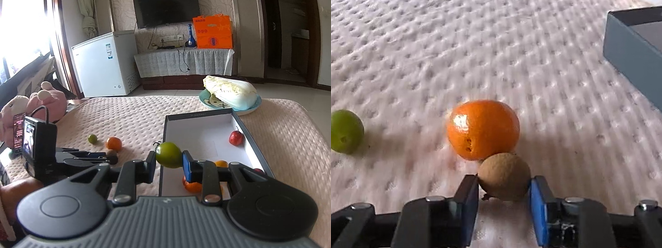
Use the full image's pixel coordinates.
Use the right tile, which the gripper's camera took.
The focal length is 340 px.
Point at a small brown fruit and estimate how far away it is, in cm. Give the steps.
Position in the image: (503, 176)
Endpoints: (498, 198), (509, 153)
Apparent size = √((509 - 498)² + (198 - 153)²) = 46 px
Physical size ≈ 2.2 cm
Depth = focal length × physical size / apparent size = 340 × 2.2 / 46 = 16.3 cm
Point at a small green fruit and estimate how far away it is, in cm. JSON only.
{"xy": [342, 132], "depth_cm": 18.9}
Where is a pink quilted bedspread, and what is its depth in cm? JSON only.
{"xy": [415, 37], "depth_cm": 31.5}
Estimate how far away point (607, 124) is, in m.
0.22
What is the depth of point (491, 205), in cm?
17.3
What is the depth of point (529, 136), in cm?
21.3
